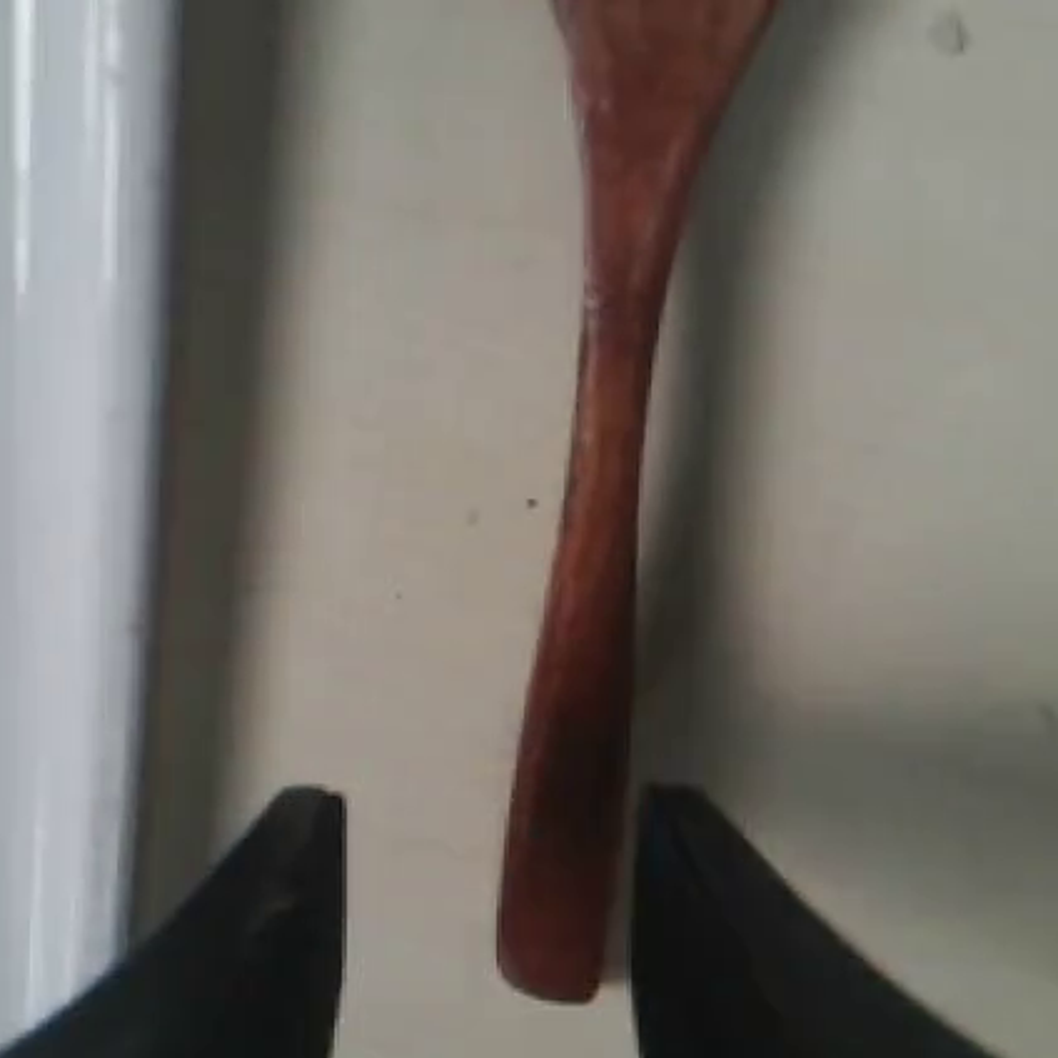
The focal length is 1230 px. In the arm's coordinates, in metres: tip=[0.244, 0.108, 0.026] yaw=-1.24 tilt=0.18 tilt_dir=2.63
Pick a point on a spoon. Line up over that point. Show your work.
Spoon: pixel (602, 552)
Spot straight below the gripper: (528, 688)
Offset right in the image: about 0.007 m
Offset up in the image: about 0.019 m
Image right, in the arm's axes = (cos(yaw), sin(yaw)) = (cos(-1.24), sin(-1.24)) = (0.325, -0.946)
Image up, in the arm's axes = (-sin(yaw), cos(yaw)) = (0.946, 0.325)
Move = offset right * image right + offset up * image up = 0.007 * (0.325, -0.946) + 0.019 * (0.946, 0.325) = (0.020, 0.000) m
Target = tip + move = (0.244, 0.108) + (0.020, 0.000) = (0.264, 0.108) m
Distance to move = sqrt(0.020^2 + 0.000^2) = 0.02000 m
Lined up already (within 0.02 m)? 0.02000 >= 0.02, so no
